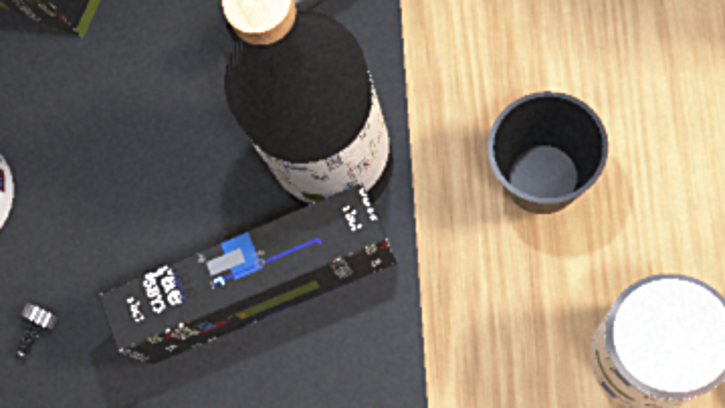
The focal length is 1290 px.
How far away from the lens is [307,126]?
2.179ft

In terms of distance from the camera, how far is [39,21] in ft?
2.979

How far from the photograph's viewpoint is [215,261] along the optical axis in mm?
771

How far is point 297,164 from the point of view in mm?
715

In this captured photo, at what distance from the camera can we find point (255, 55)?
1.989ft
